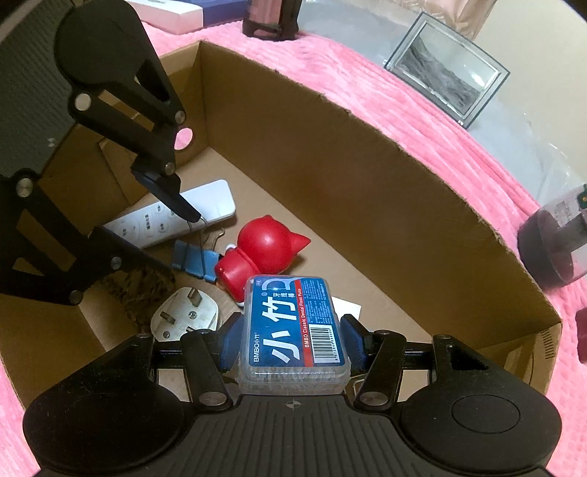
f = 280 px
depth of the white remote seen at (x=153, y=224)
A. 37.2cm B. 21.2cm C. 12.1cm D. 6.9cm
B
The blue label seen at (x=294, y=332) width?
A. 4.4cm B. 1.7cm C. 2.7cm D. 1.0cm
A
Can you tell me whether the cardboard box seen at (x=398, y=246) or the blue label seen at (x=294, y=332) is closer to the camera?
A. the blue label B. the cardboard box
A
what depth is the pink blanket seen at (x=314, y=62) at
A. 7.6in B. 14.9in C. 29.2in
B
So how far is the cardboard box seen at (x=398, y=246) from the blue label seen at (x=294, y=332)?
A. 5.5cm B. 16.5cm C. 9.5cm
C
